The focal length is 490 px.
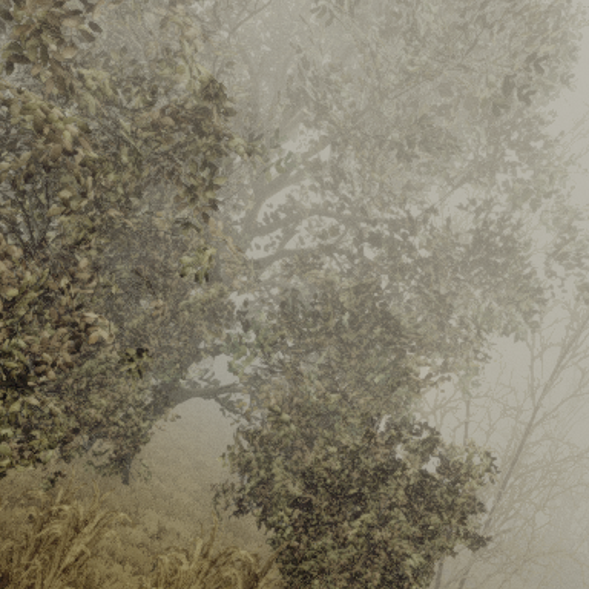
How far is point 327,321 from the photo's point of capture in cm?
932

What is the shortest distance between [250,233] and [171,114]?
7.68m

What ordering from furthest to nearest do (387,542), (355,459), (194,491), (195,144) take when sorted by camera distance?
(194,491) > (355,459) > (387,542) > (195,144)

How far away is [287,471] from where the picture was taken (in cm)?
930

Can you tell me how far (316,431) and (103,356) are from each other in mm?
4204

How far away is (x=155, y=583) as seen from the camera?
5.35 m

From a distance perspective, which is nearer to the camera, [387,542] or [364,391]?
[387,542]

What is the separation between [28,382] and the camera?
237 inches

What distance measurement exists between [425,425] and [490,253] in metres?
4.28

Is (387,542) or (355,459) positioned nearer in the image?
(387,542)

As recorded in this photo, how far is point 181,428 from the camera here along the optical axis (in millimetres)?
23408

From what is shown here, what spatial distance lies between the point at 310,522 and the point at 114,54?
7415 mm

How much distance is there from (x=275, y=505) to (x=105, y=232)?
5.16 metres

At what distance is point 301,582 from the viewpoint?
23.7 ft

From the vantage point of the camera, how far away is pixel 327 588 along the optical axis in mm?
7095

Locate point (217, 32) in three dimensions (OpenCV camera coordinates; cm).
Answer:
(-122, -405, 839)

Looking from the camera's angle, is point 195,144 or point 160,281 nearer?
point 195,144

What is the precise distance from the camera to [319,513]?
24.9 ft

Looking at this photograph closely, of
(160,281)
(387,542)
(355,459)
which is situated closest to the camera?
(387,542)

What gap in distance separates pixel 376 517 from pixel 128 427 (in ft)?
17.7

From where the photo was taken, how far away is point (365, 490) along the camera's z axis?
7656 mm

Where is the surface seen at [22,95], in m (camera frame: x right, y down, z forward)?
(-2.25, -1.60, 4.35)

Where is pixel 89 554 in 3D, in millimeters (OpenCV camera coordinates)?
(-2409, 3069, 5444)
